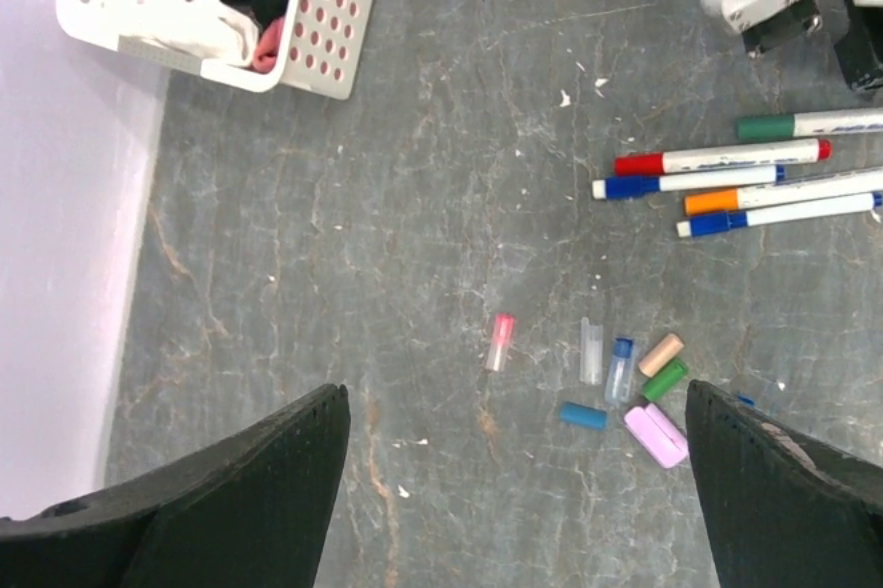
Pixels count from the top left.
1. Quick check: fingertips to the blue cap at 620,350, along the approach axis, how far, in mm?
142
2. how far away is the green cap at 766,127 from the camera in this shot
Measure in mm.
330
3. Relative to where the hand is now, is the green cap at 766,127 left or right?
right
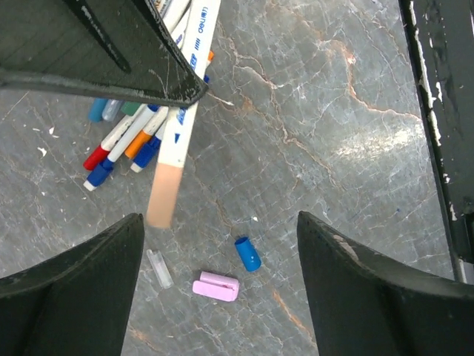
4. Quick check: fingertips to the blue cap at 245,248, along the approach axis, how far, in mm?
61
5. how far away is the pink cap at 215,285 from the camera in this shot
Measure in mm.
316
6. Relative to where the hand is now, is the blue cap at 245,248 left or right?
right
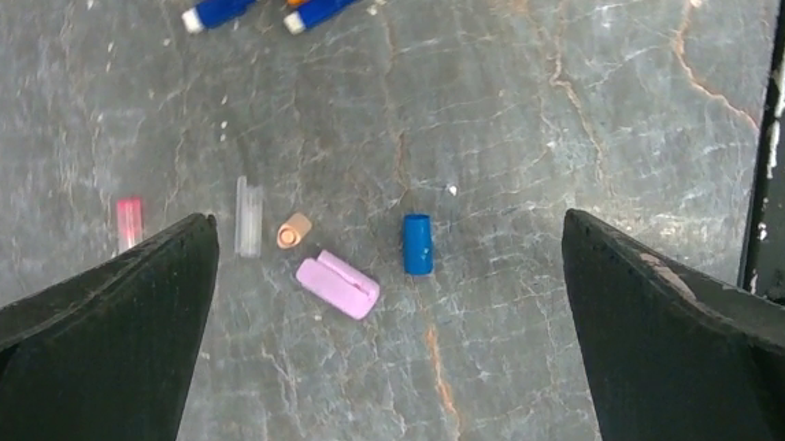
7. Quick check: fingertips to the pink cap at 332,280, along the approach axis, how far, in mm?
69
8. Relative to where the hand is now, is the pink cap at 332,280 left or right?
left
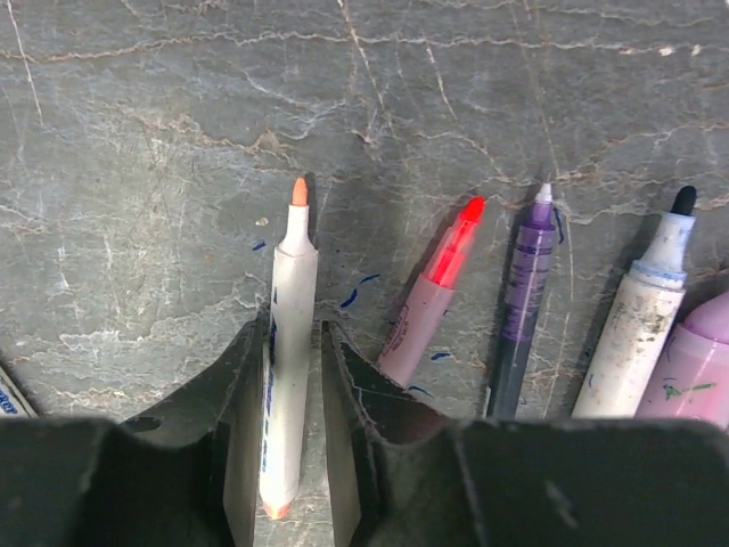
9. Quick check: fingertips to the white pen at 295,253, along the approach axis, how far, in mm?
9
10. Relative to where the hand is now, is the red pen at 433,291 left or right?
right
